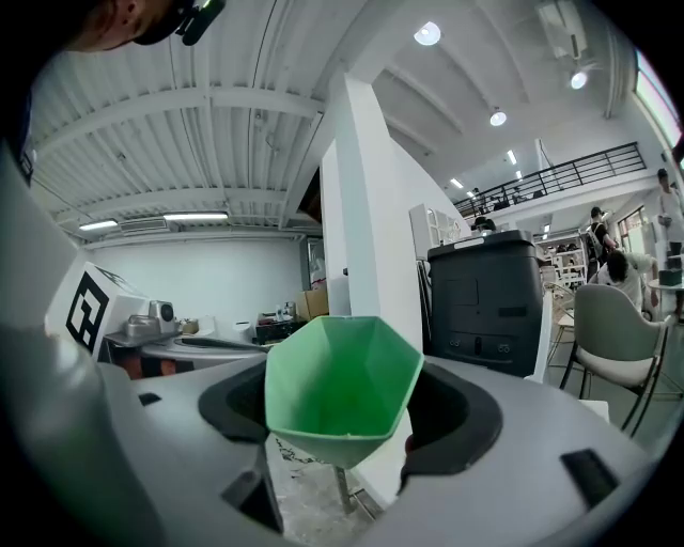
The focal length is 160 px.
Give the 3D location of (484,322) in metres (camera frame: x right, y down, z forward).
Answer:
(0.603, 0.207, 0.548)

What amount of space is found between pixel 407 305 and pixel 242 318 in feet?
12.740

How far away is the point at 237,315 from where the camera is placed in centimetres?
329.3

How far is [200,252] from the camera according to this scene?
3062 mm

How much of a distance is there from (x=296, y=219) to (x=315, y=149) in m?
2.097

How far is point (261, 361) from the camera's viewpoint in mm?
78

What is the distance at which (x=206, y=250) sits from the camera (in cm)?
313.4

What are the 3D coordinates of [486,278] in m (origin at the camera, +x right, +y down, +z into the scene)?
(0.601, 0.018, 0.549)

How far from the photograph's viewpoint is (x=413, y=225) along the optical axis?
84.16 inches

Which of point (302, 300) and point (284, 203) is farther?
point (284, 203)

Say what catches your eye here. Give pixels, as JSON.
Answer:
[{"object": "green faceted cup", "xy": [339, 397]}]

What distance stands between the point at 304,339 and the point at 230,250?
4286mm

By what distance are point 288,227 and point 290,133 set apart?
8.046ft

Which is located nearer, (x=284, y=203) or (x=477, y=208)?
(x=284, y=203)

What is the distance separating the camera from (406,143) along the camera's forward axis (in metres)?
4.446

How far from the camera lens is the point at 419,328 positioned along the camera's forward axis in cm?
65.5

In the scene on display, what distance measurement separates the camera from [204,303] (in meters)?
3.008
